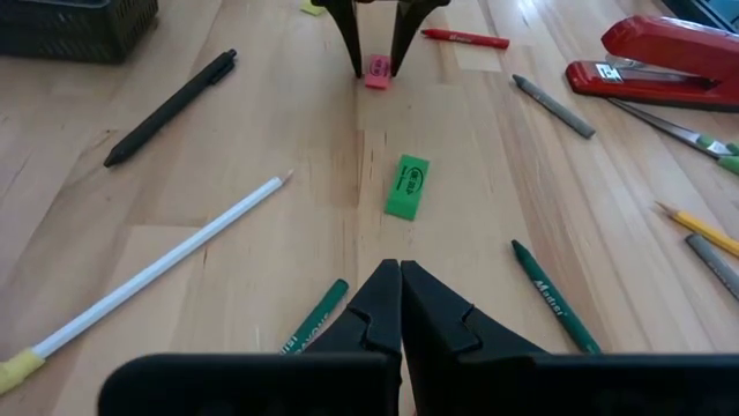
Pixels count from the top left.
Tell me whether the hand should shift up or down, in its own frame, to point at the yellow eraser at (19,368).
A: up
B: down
B
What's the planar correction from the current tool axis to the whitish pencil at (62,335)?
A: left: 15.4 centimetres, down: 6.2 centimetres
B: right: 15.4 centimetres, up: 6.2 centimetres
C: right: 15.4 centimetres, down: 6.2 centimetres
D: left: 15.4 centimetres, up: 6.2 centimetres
A
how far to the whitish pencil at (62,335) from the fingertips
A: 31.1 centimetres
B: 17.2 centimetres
B
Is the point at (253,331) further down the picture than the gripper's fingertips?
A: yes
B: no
A
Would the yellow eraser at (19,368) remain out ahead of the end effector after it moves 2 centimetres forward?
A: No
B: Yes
B
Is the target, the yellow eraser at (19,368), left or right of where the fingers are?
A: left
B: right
A
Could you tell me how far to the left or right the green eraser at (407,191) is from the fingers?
right: 1.6 centimetres
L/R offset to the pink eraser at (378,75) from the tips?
left: 0.1 centimetres
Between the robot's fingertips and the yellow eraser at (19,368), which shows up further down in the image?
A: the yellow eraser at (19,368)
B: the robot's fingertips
A
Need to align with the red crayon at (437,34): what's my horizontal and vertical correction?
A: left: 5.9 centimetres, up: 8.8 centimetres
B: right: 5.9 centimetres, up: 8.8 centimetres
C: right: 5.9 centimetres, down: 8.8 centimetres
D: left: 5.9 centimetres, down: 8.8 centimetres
B
